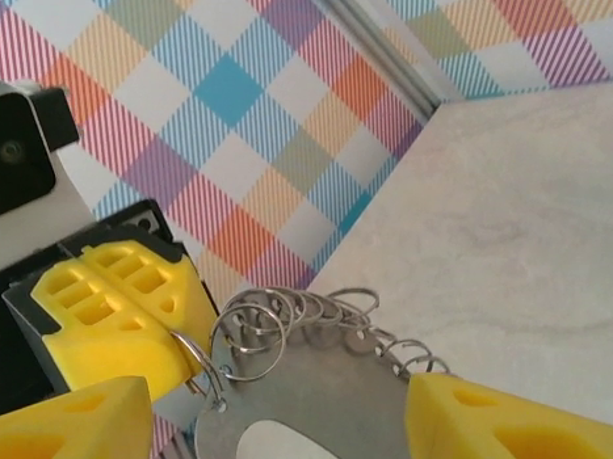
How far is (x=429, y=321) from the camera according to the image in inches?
24.25

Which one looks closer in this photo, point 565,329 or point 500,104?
point 565,329

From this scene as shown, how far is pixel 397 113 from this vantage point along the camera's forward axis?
0.969 meters

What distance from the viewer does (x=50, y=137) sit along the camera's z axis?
18.3 cm

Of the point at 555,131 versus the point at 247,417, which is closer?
the point at 247,417

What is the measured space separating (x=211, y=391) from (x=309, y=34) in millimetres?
818

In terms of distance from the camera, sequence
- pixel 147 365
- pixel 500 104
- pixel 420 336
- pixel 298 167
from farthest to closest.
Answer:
1. pixel 298 167
2. pixel 500 104
3. pixel 420 336
4. pixel 147 365

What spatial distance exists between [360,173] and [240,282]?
0.294 metres

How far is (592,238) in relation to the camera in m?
0.534

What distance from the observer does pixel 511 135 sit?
2.397 feet

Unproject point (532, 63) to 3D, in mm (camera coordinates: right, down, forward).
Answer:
(319, -236, 743)

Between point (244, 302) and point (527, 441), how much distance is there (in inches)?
4.12

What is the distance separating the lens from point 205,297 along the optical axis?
0.164m

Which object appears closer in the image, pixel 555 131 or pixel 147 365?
pixel 147 365

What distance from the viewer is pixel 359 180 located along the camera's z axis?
3.116 feet

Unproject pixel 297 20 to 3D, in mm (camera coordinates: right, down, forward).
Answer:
(-16, -354, 855)

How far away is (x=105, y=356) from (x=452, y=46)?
0.805 m

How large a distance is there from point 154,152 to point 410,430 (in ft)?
2.438

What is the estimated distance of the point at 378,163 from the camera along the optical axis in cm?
96.3

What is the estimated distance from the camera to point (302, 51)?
866 millimetres

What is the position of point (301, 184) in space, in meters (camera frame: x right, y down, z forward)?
(-0.010, -0.079, 0.896)

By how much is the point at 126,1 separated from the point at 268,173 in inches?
13.55

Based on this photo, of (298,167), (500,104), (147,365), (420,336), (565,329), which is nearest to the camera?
(147,365)
